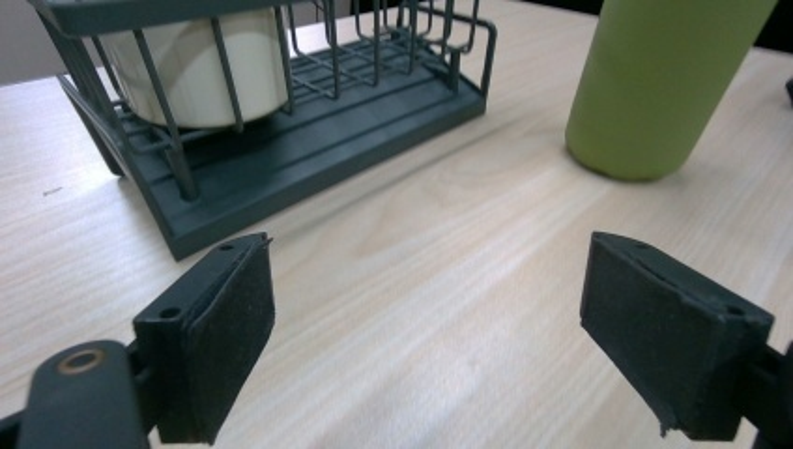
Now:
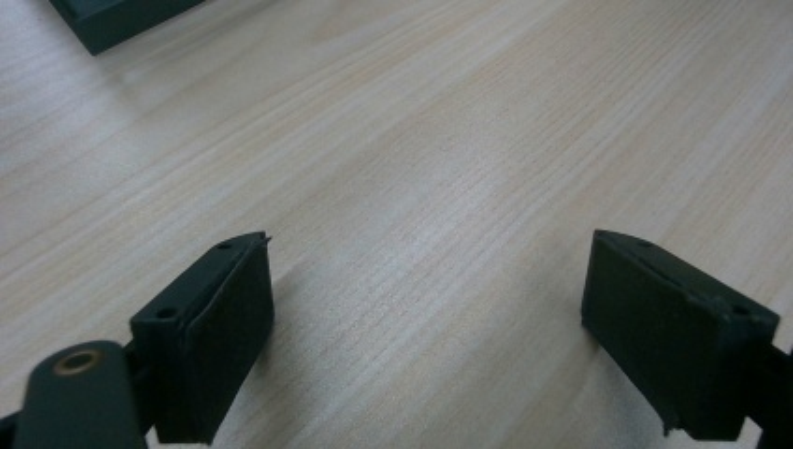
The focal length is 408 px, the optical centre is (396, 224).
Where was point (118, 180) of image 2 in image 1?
hidden
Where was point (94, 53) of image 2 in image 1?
[178, 259]
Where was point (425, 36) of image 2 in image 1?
[451, 253]
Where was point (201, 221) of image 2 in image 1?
[255, 430]
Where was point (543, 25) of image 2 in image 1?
[548, 245]
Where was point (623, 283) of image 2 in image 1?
on the gripper
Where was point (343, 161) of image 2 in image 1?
[383, 372]
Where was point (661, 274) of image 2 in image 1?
on the gripper
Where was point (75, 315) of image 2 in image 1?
out of view
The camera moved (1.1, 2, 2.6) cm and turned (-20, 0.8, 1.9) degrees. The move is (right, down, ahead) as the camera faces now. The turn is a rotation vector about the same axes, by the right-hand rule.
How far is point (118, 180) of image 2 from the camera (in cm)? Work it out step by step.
In image 1: hidden, so can't triangulate
Depth by eye ~ 12.3 cm
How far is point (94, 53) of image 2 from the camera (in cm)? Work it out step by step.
In image 1: (178, 259)
Lens distortion: small
Corrected for the turn = (178, 259) rotated by (20, -0.8, -1.9) degrees = (163, 121)
Disparity in x = 163 - 94 = 69 px
Pixels from centre = 163 - 396 = -233 px
Depth = (focal length * move right - pixels from centre * move ahead) / disparity = (408 * 1.1 - (-233) * 2.6) / 69 = (448.8 - (-605.8)) / 69 = 1054.6 / 69 = 15.3 cm
